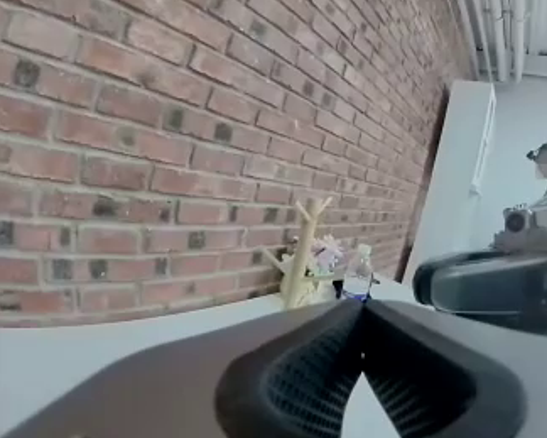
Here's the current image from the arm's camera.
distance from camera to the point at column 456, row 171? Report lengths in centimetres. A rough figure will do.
121 cm.
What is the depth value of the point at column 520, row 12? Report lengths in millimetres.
814 mm.
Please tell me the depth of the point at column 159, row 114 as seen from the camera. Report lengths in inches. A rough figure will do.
18 in.
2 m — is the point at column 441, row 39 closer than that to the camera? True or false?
True.
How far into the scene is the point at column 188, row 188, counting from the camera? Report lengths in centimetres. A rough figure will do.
53 cm.
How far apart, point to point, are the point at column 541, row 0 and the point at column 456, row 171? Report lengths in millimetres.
1795 mm.
